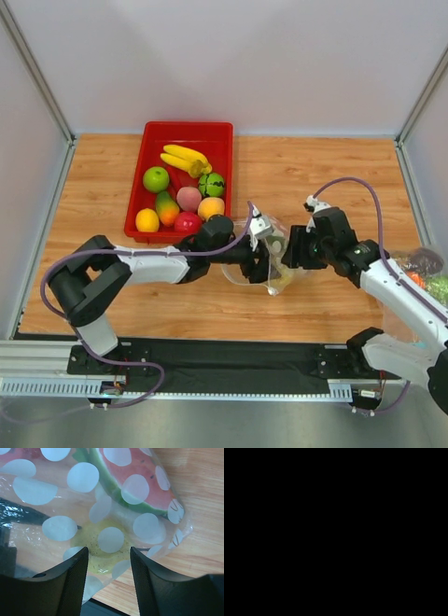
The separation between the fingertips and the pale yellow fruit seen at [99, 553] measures 13 millimeters.
